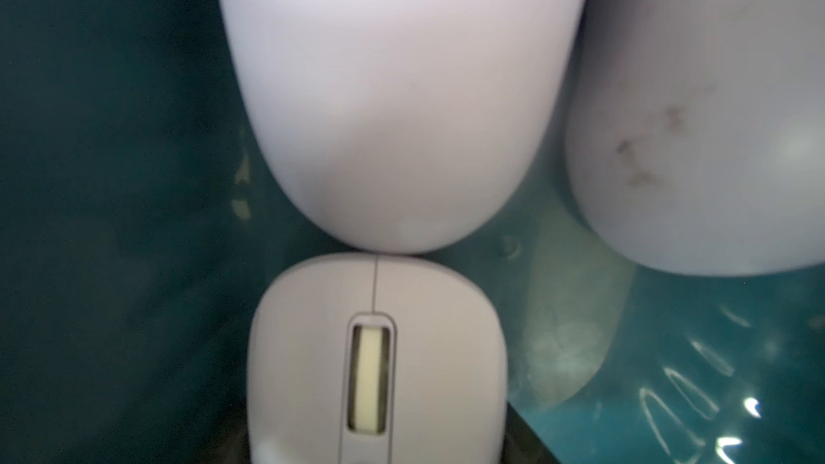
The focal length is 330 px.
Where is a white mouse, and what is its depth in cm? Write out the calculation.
Location: (362, 392)
Opposite edges: (247, 383), (506, 383)
Size in the image = 506 - 247 = 259 px
Physical size ≈ 5.5 cm
Distance from the camera = focal length * physical size / size in the image = 330 * 5.5 / 259 = 7.0 cm
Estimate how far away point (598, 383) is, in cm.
8.9
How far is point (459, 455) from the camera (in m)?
0.064
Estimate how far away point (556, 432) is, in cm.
9.4
